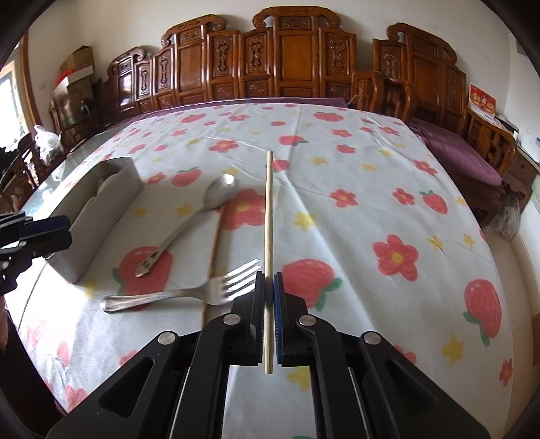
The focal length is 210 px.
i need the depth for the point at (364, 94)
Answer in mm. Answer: roughly 675 millimeters
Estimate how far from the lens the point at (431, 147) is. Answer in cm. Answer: roughly 56.0 centimeters
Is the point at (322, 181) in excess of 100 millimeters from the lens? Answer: yes
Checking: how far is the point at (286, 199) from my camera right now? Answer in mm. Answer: roughly 246 millimeters
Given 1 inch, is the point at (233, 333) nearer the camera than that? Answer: no
